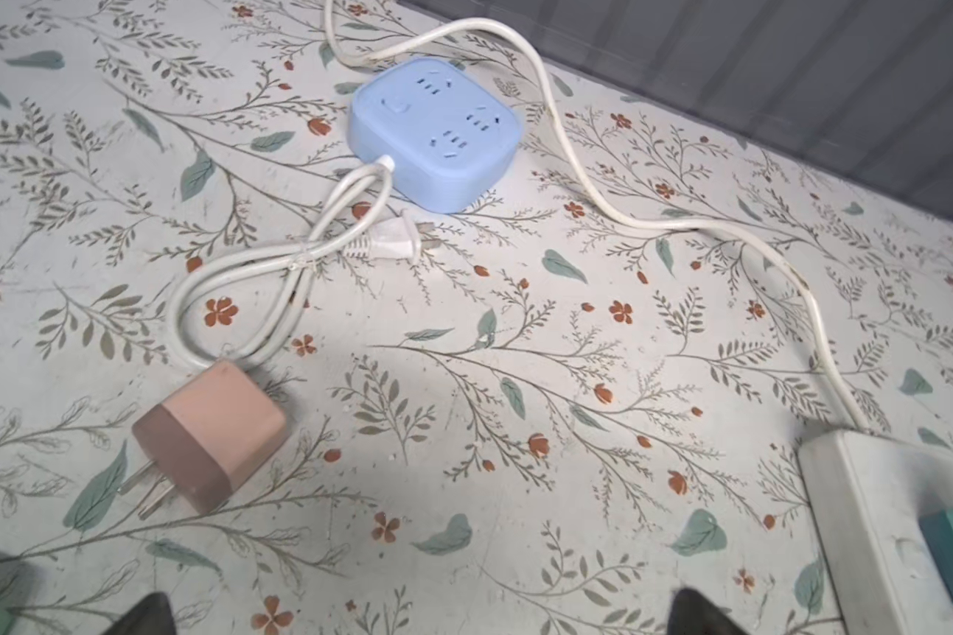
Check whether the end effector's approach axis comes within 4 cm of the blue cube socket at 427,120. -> no
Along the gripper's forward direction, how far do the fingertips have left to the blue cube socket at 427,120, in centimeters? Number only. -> 27.9
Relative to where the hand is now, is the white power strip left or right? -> right
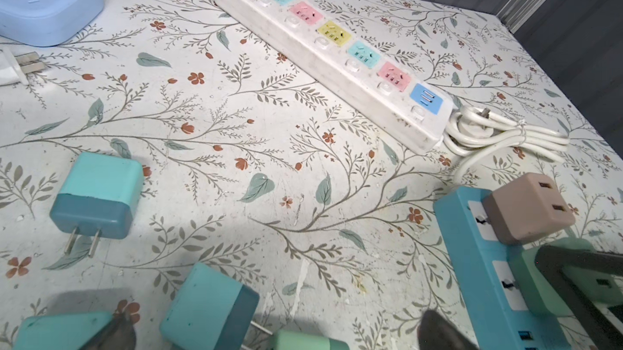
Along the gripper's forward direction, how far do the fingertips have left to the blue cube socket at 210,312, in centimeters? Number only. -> 5.0
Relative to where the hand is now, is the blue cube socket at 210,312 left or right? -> left
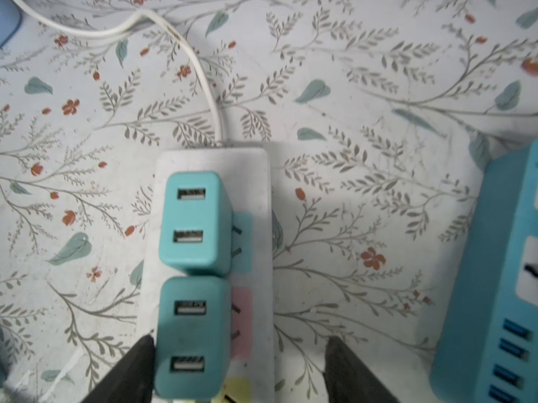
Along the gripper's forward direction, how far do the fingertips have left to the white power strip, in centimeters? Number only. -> 9.2
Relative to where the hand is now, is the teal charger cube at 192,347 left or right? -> left
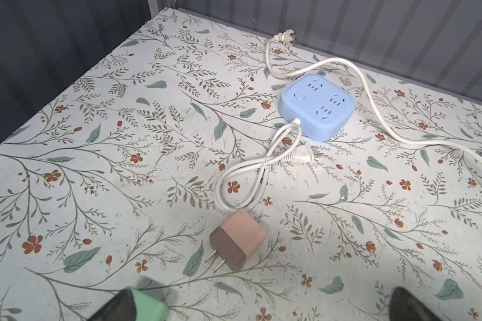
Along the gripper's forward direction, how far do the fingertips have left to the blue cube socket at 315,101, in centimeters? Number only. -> 31.5
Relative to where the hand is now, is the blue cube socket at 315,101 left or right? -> right
